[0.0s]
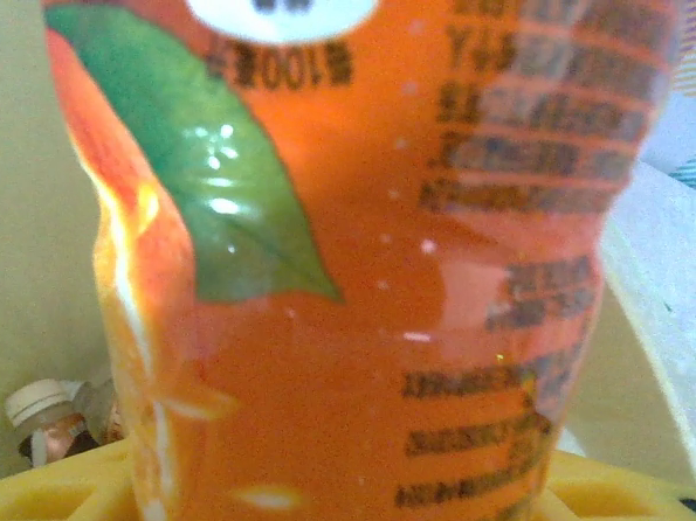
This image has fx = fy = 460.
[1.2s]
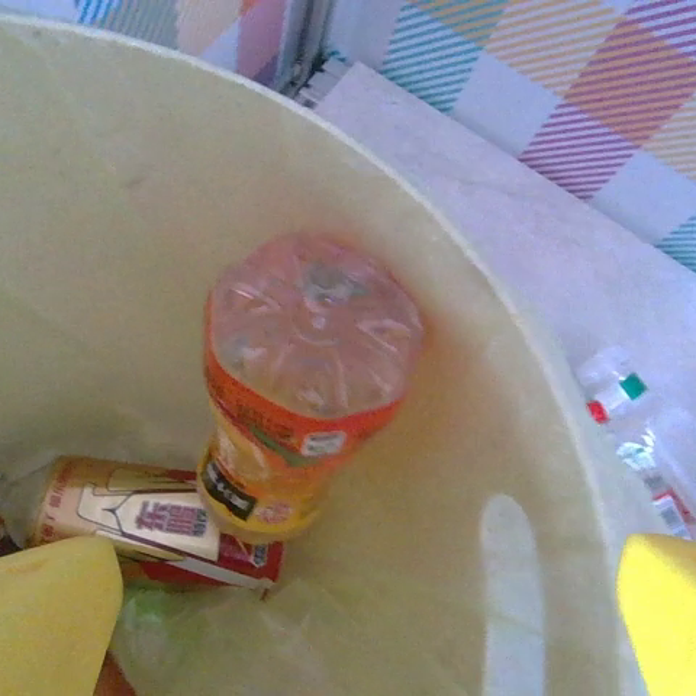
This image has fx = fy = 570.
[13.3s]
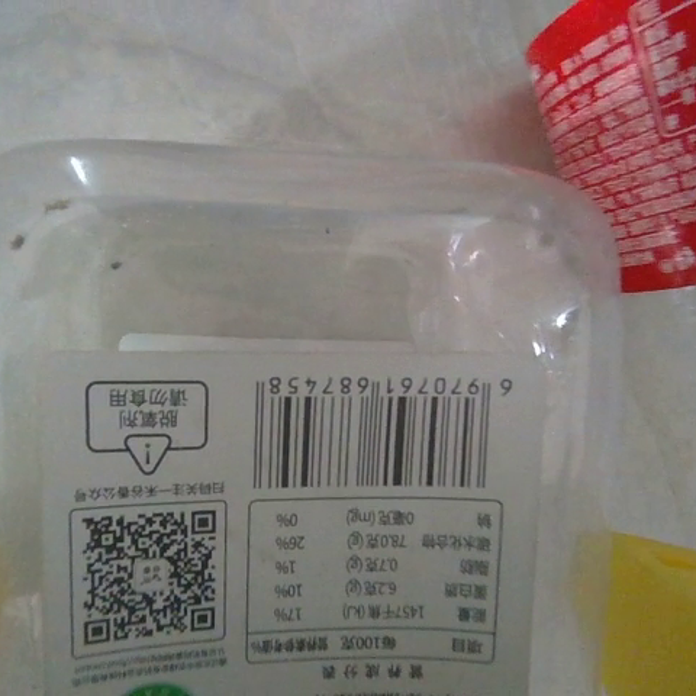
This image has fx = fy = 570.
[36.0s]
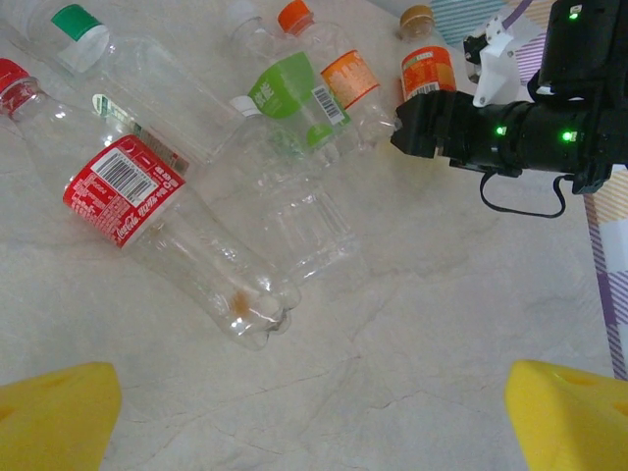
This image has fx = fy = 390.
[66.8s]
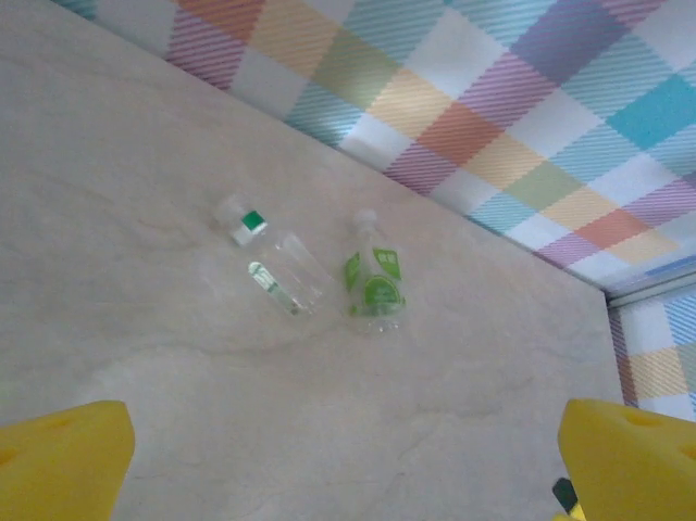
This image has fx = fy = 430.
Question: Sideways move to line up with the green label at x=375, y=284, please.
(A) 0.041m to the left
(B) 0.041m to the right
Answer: B

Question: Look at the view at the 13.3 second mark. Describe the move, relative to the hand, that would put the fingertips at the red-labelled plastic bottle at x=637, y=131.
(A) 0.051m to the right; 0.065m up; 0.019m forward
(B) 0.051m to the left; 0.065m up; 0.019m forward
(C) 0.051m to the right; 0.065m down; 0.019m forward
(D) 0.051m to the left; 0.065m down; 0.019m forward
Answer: A

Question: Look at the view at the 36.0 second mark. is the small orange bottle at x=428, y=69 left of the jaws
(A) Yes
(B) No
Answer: B

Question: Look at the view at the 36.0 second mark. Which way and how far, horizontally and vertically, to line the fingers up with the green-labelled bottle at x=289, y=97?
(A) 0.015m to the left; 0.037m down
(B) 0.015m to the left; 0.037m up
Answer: B

